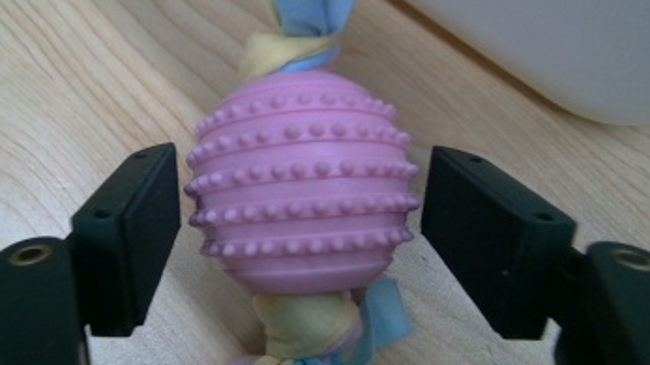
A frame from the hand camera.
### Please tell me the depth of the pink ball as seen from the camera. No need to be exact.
72mm.

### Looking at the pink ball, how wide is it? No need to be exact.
43mm.

